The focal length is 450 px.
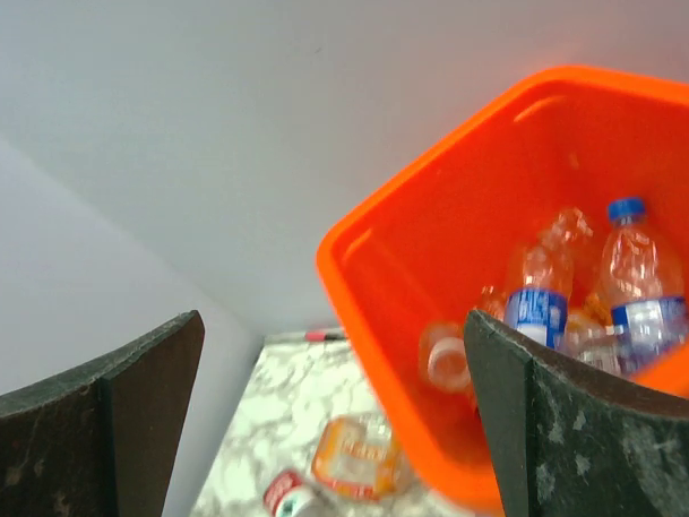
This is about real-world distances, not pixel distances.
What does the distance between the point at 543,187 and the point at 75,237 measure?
75.7 cm

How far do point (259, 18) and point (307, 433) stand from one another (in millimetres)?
649

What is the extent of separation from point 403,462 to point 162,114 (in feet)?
1.89

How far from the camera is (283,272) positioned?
0.82 metres

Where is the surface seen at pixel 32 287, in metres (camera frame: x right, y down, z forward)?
(-0.505, 0.048, 0.716)

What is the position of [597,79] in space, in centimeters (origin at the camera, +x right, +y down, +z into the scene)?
(21.4, -15.1, 37.0)

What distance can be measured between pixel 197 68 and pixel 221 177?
0.568ft

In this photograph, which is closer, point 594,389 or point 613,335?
point 594,389

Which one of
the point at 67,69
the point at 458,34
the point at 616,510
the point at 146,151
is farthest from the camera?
the point at 146,151

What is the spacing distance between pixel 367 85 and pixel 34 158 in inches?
24.51

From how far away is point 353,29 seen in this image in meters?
0.44

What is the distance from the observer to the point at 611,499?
0.219 ft

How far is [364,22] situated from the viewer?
43.4 centimetres

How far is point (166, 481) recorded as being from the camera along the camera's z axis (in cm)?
12.1

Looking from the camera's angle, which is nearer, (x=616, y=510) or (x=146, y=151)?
(x=616, y=510)

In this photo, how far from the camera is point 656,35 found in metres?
0.37

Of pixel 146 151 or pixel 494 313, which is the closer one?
pixel 494 313

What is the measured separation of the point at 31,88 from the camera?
0.63 m

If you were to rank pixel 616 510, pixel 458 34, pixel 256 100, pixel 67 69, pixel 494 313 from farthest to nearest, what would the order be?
pixel 67 69
pixel 256 100
pixel 494 313
pixel 458 34
pixel 616 510

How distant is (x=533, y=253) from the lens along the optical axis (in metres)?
0.45

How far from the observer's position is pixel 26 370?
2.266 feet

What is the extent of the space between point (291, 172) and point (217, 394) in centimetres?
57.0

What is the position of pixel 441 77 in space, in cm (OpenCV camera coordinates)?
(10.0, -18.6, 45.5)
